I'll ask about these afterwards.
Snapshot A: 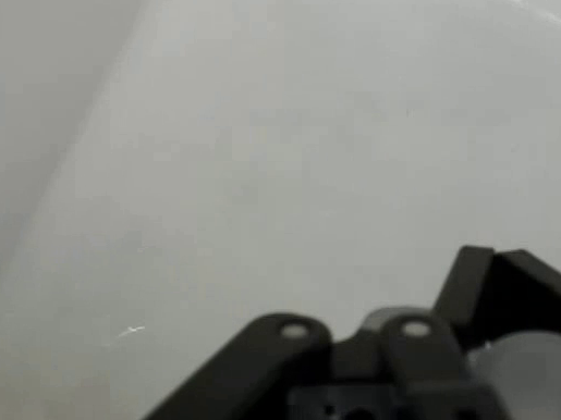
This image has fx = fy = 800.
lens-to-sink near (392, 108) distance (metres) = 0.38
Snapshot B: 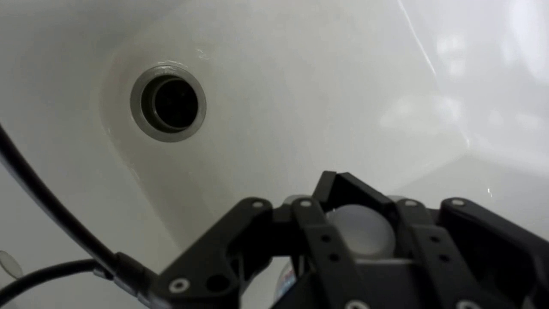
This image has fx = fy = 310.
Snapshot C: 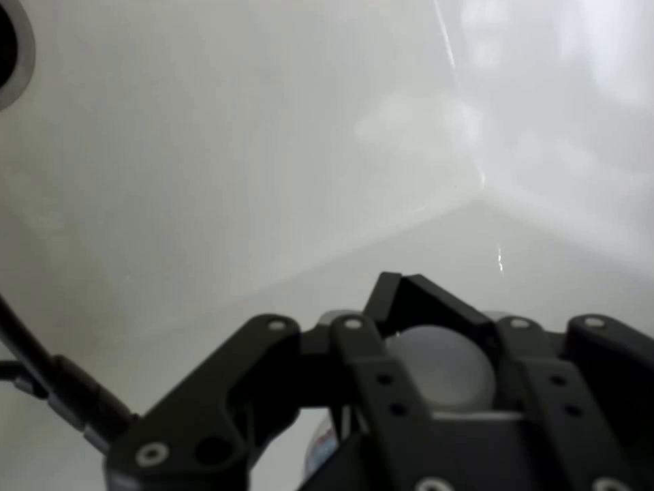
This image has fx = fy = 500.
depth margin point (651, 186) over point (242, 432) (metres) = 0.20
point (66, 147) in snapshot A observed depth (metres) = 0.39
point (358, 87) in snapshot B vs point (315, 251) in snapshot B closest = point (315, 251) in snapshot B
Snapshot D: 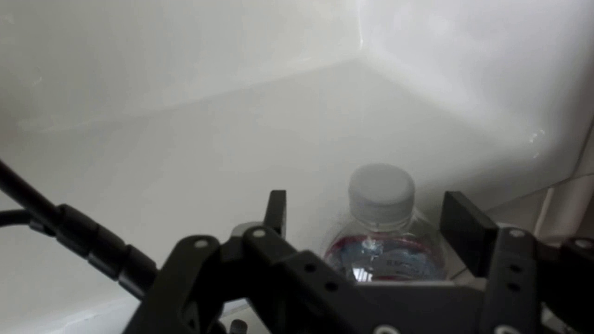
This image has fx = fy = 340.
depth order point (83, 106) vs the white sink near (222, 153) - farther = point (83, 106)
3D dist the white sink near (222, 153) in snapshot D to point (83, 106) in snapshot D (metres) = 0.18
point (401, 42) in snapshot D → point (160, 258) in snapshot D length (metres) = 0.29
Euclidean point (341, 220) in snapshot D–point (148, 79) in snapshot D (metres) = 0.26
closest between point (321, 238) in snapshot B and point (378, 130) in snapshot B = point (321, 238) in snapshot B
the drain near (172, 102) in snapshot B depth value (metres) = 0.47
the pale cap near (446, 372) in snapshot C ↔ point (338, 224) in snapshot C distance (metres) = 0.34
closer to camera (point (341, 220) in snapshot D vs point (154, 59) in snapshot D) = point (341, 220) in snapshot D
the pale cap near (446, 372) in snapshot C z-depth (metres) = 0.11
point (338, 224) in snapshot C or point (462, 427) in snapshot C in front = point (462, 427) in snapshot C
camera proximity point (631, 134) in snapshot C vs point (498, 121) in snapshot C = point (631, 134) in snapshot C
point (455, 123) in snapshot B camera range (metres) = 0.45
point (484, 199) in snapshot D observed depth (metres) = 0.23
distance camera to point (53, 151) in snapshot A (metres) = 0.39
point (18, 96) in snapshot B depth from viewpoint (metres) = 0.47
